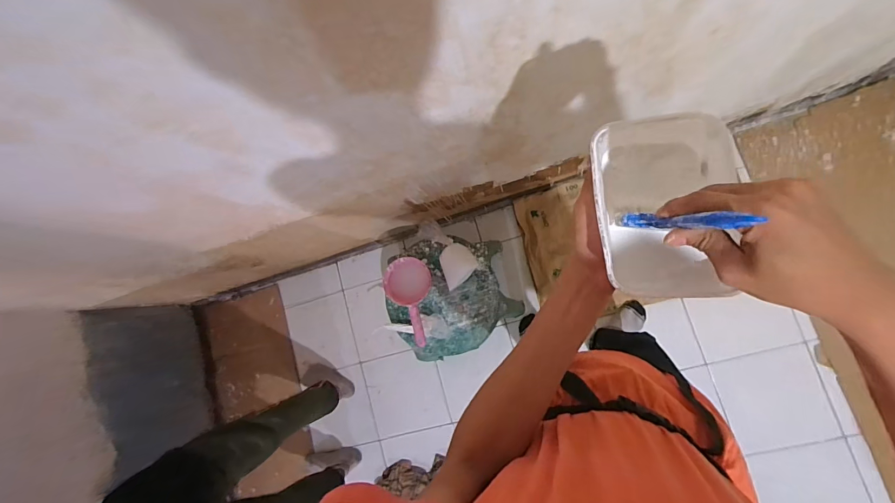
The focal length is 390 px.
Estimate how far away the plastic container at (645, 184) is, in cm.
38.3
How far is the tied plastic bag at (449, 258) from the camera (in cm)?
125.2
